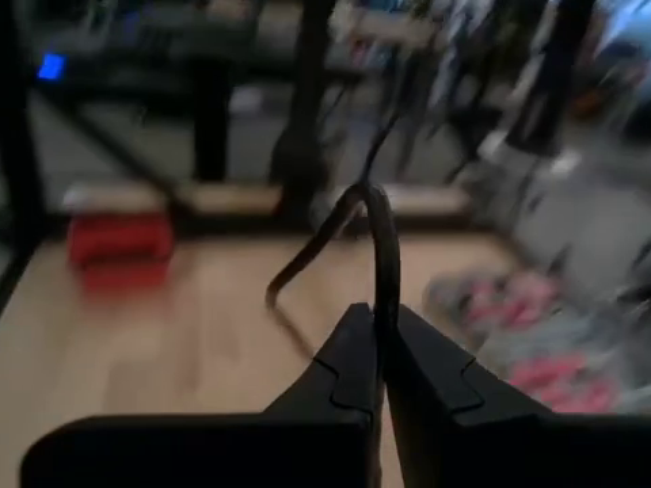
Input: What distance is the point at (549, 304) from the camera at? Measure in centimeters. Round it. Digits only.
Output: 60
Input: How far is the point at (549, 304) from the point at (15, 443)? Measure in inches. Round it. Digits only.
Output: 25
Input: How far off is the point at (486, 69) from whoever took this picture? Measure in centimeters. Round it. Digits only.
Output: 399
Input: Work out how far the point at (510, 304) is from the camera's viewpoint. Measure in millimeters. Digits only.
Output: 590
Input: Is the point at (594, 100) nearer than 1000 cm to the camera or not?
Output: yes
